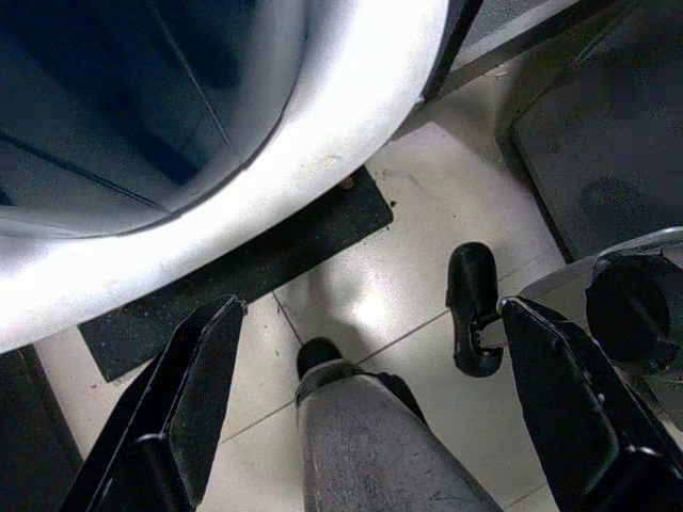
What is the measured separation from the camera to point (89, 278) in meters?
0.26

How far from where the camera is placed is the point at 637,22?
40.5 centimetres

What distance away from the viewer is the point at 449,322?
667 mm

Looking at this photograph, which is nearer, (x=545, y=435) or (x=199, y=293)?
(x=545, y=435)

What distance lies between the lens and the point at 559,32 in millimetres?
678

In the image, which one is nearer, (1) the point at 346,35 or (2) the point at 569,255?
(1) the point at 346,35

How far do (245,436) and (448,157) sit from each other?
1.725ft

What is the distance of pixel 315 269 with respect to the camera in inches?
26.18

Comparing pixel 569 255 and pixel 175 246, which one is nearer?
pixel 175 246

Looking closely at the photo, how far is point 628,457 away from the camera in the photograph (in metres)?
0.07

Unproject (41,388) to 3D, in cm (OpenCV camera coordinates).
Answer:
(-43.4, 19.6, 63.4)

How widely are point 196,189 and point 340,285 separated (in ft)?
1.46

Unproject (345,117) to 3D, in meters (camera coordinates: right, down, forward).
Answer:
(0.003, -0.083, 0.265)

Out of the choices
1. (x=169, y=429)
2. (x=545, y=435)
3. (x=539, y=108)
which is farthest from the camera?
(x=539, y=108)

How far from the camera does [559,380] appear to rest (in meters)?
0.08

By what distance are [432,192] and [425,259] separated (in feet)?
0.35

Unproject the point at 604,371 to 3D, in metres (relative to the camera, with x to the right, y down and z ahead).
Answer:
(0.047, 0.021, 0.077)

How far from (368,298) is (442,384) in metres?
0.18

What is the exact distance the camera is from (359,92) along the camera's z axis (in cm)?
26.7

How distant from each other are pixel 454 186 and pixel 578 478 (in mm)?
637

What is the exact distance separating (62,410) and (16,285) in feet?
1.66

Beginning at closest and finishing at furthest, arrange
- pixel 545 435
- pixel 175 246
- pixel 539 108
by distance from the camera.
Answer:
pixel 545 435 → pixel 175 246 → pixel 539 108

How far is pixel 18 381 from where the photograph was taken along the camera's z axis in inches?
23.57
